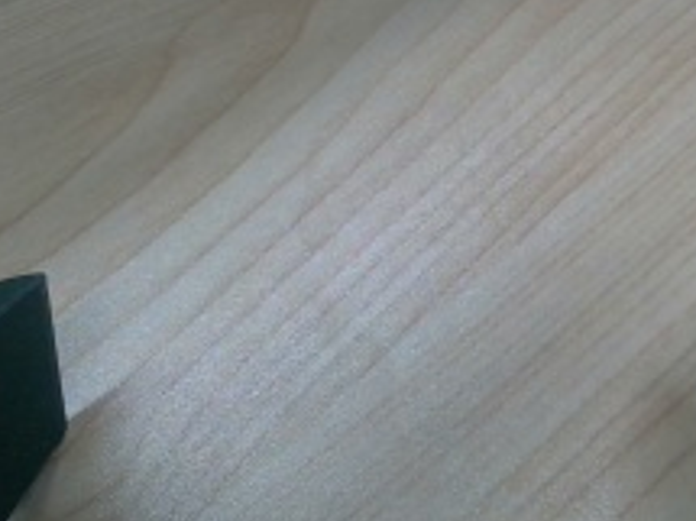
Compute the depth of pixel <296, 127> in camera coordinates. Around 12.2 cm.
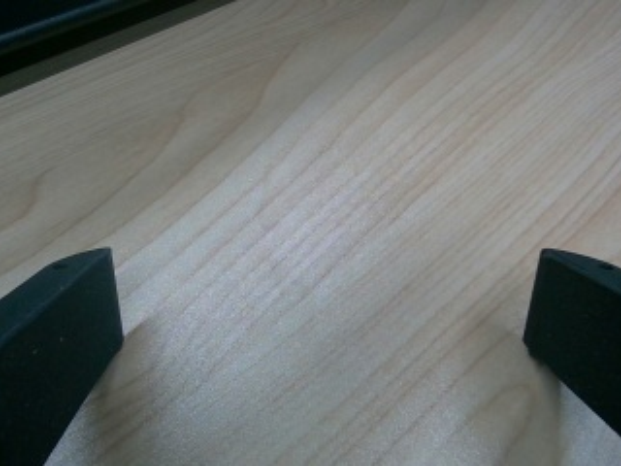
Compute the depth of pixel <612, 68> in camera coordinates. Around 15.9 cm.
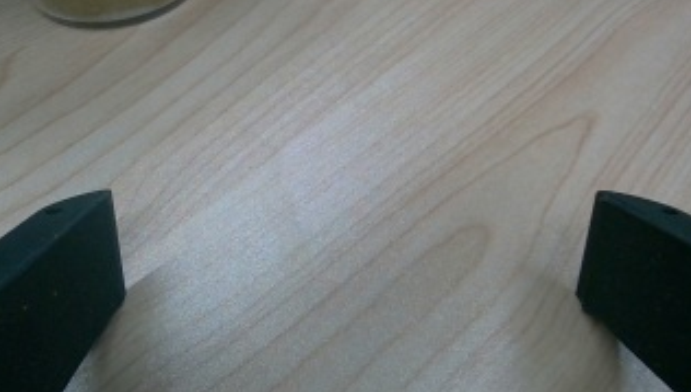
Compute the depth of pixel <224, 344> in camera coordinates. Around 8.5 cm.
